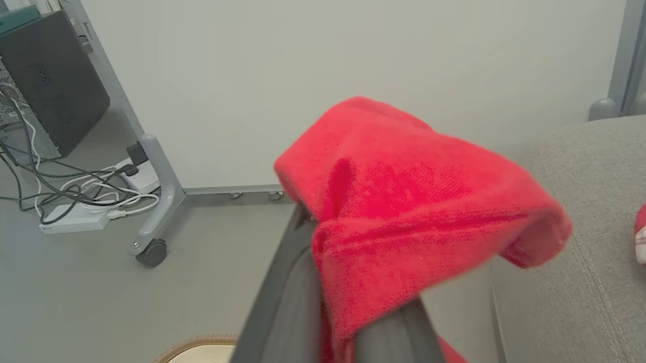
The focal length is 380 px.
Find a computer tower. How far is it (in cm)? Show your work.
Position in the image: (33, 59)
Opposite edges: (4, 34), (66, 155)
Apparent span = √((66 − 4)² + (155 − 34)²) = 136 px
Real span ≈ 47.1 cm
Depth = focal length × real span ÷ apparent span = 380 × 47.1 ÷ 136 = 131.6 cm
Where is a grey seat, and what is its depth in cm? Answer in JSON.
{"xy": [608, 319], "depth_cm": 26.1}
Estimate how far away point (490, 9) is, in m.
0.631
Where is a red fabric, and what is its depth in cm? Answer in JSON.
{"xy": [421, 203], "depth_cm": 7.1}
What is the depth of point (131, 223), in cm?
101.3
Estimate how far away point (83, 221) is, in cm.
102.0
